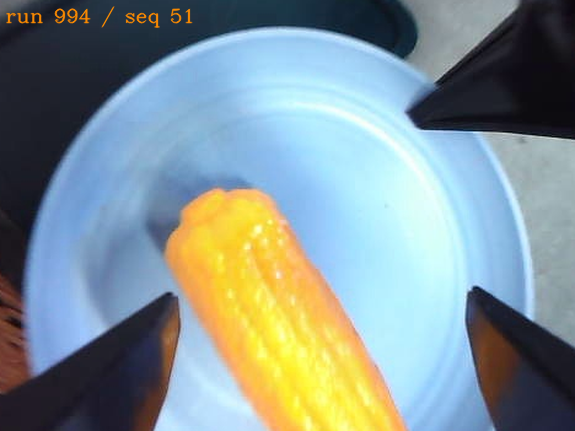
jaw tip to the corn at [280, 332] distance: 9.1cm
